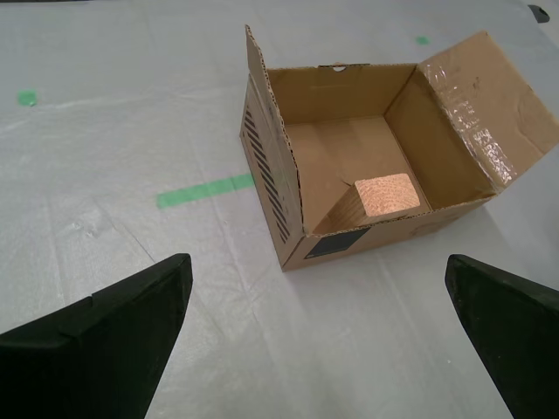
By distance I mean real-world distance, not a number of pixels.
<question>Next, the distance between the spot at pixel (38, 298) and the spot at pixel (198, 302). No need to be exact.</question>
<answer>5in</answer>
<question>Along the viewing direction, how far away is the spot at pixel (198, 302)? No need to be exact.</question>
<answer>13in</answer>
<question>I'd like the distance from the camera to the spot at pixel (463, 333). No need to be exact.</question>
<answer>15in</answer>
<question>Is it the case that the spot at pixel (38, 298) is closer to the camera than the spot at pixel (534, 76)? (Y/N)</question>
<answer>Y</answer>
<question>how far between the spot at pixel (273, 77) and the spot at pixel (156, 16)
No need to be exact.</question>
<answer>10in</answer>
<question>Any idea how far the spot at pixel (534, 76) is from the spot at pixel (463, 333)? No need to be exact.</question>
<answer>21in</answer>
